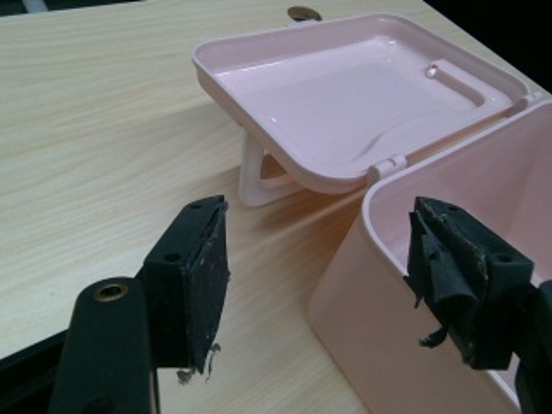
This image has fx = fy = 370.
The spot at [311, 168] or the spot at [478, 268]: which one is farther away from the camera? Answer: spot at [311, 168]
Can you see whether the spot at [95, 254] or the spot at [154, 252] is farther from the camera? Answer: spot at [95, 254]
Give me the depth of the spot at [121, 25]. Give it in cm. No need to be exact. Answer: 43
